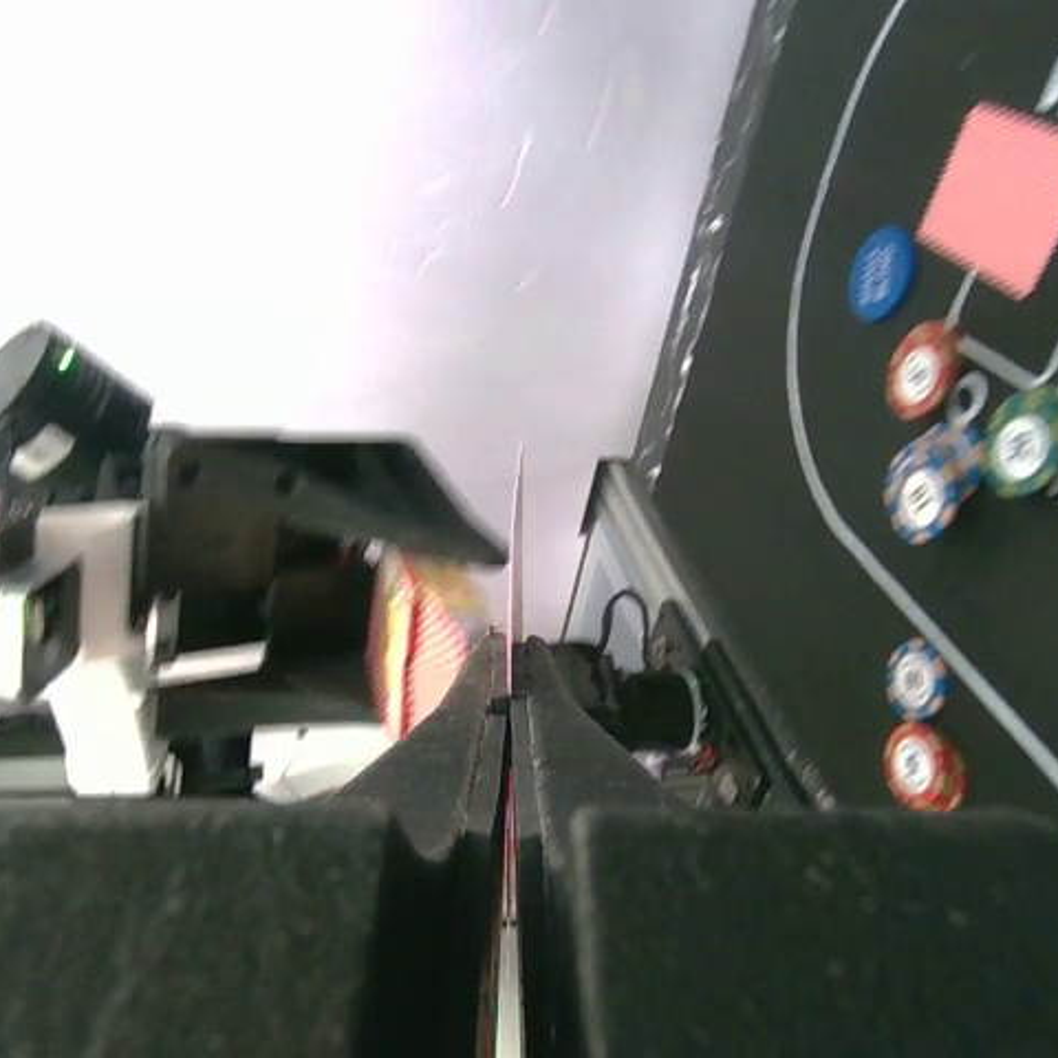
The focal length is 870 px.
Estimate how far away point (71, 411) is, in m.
0.340
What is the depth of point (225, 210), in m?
0.683
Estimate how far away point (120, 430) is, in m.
0.356
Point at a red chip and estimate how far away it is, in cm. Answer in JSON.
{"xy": [924, 364], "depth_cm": 41.4}
